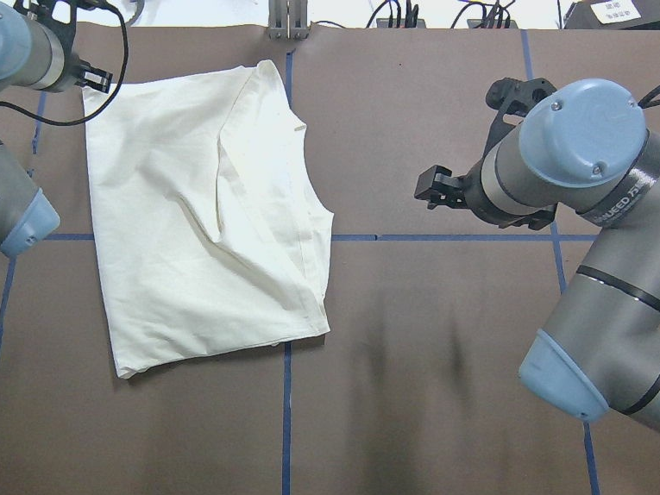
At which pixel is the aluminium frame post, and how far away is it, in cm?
(287, 19), 99.0 cm
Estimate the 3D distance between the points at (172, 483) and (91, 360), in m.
0.20
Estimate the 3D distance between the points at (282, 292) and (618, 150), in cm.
50.2
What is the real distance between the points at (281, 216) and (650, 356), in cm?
55.8
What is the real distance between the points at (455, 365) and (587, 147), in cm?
44.7
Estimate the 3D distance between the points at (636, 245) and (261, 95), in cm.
67.6
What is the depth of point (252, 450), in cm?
78.9
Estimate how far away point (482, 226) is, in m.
0.91
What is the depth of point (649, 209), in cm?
45.6
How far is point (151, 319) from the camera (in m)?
0.83
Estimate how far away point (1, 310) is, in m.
0.85
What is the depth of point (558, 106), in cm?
43.5
